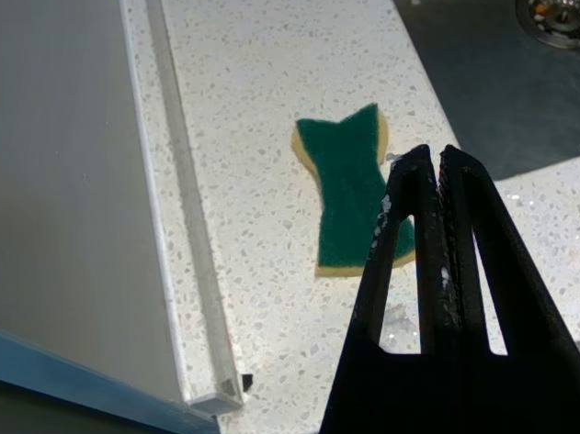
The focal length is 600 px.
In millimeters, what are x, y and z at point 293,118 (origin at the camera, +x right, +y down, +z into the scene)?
(3, -60, 366)

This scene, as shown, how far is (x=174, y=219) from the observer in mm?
337

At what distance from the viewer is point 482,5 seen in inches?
26.67

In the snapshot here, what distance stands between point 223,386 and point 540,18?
0.578 metres

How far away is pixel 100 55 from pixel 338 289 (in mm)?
189

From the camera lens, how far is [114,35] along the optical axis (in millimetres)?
385

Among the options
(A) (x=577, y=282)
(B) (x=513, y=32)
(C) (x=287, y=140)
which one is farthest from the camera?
(B) (x=513, y=32)

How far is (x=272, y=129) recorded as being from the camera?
365 mm

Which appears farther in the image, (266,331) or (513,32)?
(513,32)

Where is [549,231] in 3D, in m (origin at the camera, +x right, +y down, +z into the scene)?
(0.140, 0.008, 0.307)

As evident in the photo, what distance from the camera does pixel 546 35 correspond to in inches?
25.46

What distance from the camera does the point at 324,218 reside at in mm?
327

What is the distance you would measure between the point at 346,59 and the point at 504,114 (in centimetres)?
30.3

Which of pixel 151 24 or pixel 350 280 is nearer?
pixel 350 280

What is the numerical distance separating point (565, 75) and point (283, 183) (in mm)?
434

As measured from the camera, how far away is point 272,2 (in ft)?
1.341

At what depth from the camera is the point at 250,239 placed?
0.336 meters
